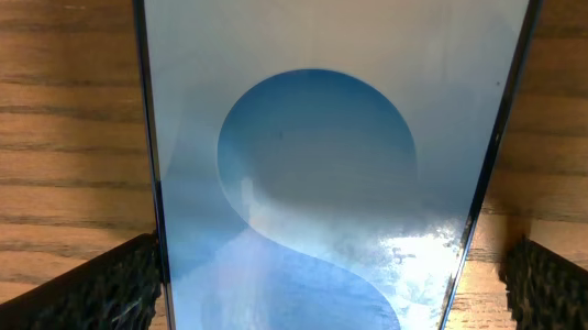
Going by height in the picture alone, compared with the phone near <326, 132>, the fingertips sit lower.
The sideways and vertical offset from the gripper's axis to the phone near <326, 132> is 2 millimetres to the left and 39 millimetres up.
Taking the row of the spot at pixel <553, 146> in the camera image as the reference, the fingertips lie below it.
